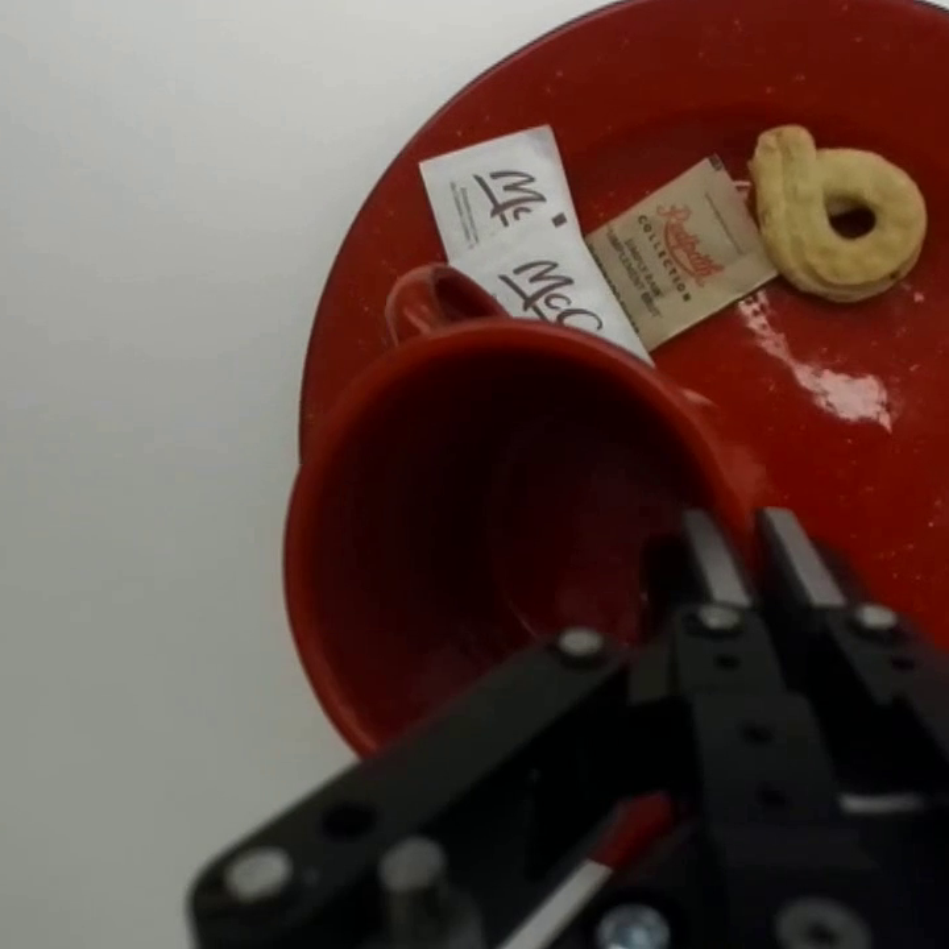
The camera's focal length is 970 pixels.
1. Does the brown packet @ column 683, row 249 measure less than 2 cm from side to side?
no
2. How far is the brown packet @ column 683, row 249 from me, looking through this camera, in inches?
roughly 12 in
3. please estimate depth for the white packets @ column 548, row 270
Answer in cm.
roughly 29 cm
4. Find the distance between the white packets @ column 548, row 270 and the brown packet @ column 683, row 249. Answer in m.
roughly 0.04 m
